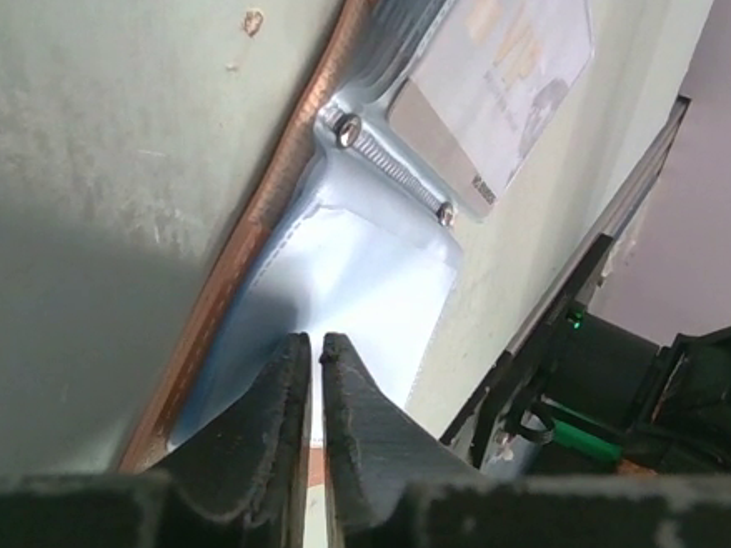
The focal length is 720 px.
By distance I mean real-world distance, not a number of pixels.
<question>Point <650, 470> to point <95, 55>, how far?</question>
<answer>43.7 cm</answer>
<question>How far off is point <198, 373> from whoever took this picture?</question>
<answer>12.7 cm</answer>
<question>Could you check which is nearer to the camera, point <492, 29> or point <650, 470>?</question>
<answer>point <492, 29></answer>
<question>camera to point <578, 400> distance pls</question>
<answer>46.1 cm</answer>
